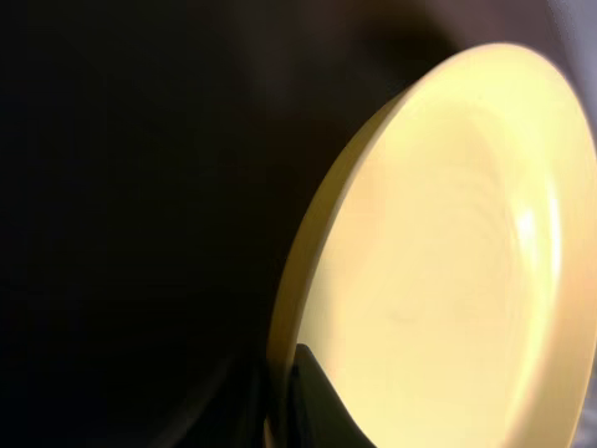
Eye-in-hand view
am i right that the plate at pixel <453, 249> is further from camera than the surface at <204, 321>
Yes
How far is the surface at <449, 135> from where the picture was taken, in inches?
About 5.9 in
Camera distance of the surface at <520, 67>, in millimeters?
About 154 mm
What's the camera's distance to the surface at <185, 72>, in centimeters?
About 9.4 cm
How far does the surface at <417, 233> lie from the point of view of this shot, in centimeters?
About 14.0 cm
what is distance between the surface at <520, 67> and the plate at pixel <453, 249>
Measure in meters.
About 0.071 m
